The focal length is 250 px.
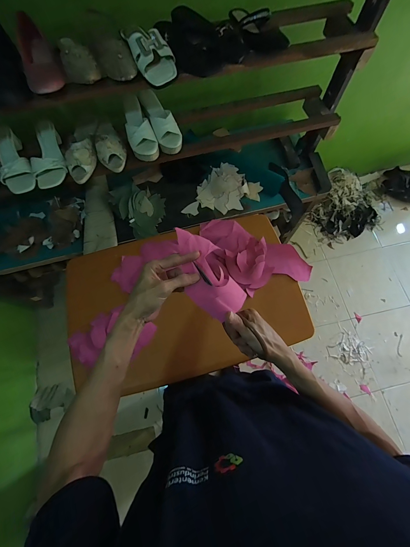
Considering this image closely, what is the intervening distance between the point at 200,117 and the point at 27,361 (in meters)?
1.41

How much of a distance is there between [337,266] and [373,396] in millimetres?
745

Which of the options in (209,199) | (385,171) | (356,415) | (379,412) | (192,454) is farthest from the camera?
(385,171)

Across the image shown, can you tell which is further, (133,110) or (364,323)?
(364,323)

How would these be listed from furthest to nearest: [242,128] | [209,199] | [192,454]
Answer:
[242,128] > [209,199] > [192,454]

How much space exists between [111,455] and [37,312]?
0.81 metres

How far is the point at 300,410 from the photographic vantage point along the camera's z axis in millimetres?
352

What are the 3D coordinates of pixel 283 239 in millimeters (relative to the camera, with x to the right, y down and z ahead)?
(497, -218, 1555)

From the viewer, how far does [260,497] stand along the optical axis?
21.1 cm

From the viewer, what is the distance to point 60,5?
26.69 inches

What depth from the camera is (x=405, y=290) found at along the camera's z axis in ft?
4.84

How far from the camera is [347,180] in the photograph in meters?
1.61

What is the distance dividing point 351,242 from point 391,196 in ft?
1.46

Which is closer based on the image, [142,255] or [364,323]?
[142,255]

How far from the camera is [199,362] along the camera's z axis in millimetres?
689

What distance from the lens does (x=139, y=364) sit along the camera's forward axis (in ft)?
2.23

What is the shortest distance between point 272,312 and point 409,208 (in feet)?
4.98

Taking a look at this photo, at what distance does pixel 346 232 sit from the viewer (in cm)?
159.8

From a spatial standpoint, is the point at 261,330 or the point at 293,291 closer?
the point at 261,330

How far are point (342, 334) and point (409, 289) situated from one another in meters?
0.50

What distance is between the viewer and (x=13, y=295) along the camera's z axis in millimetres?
1151

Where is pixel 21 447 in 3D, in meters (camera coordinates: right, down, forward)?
(-0.812, 0.772, 1.088)

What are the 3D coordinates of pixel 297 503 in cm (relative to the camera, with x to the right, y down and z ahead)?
(7.8, 19.5, 20.8)
